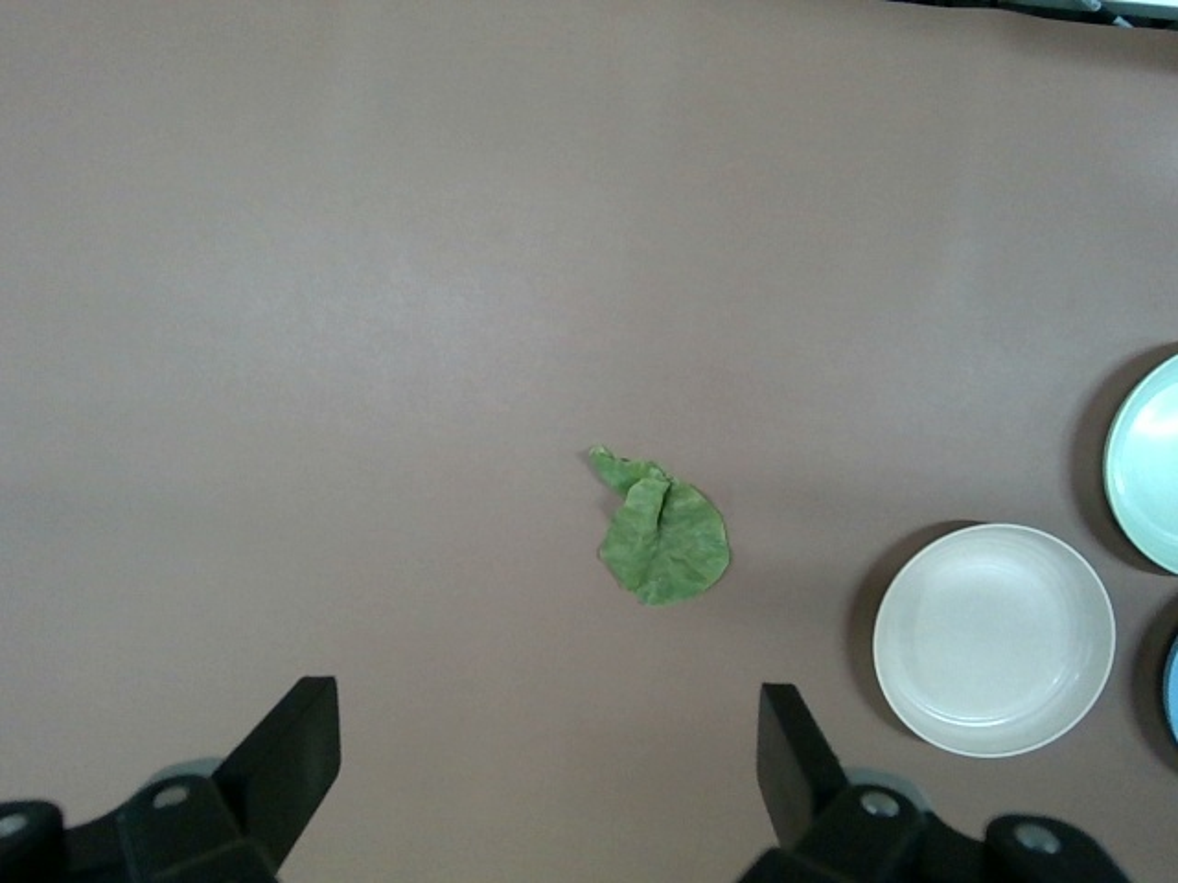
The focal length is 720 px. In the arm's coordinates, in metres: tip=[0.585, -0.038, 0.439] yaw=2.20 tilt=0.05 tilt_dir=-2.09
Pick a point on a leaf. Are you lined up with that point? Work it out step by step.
Leaf: at (665, 547)
Where the gripper would land: (594, 500)
Offset right in the image ~ 0.059 m
Offset up in the image ~ -0.039 m
Image right, in the arm's axes = (cos(yaw), sin(yaw)) = (cos(2.20), sin(2.20)) = (-0.589, 0.808)
Image up, in the arm's axes = (-sin(yaw), cos(yaw)) = (-0.808, -0.589)
Move = offset right * image right + offset up * image up = 0.059 * (-0.589, 0.808) + (-0.039) * (-0.808, -0.589) = (-0.003, 0.071) m
New position = tip + move = (0.585, -0.038) + (-0.003, 0.071) = (0.582, 0.033) m
Length of the move = sqrt((-0.003)**2 + 0.071**2) = 0.071 m
Lined up (within 0.02 m)? 0.071 >= 0.02, so no
